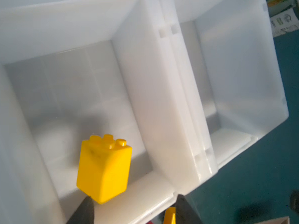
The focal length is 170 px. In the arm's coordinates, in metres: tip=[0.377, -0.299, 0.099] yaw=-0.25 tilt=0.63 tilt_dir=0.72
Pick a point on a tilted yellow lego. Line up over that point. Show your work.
Tilted yellow lego: at (104, 169)
Going straight down, the gripper lands at: (111, 172)
Gap right in the image ~ -0.006 m
Gap up in the image ~ 0.004 m
Image right, in the arm's axes = (cos(yaw), sin(yaw)) = (cos(-0.25), sin(-0.25)) = (0.969, -0.247)
Image up, in the arm's axes = (-sin(yaw), cos(yaw)) = (0.247, 0.969)
Move = gap right * image right + gap up * image up = -0.006 * (0.969, -0.247) + 0.004 * (0.247, 0.969) = (-0.005, 0.005) m
New position = tip + move = (0.377, -0.299) + (-0.005, 0.005) = (0.372, -0.294) m
Distance to move = sqrt((-0.005)**2 + 0.005**2) = 0.007 m
Lined up to begin with (within 0.02 m)? 0.007 < 0.02, so yes
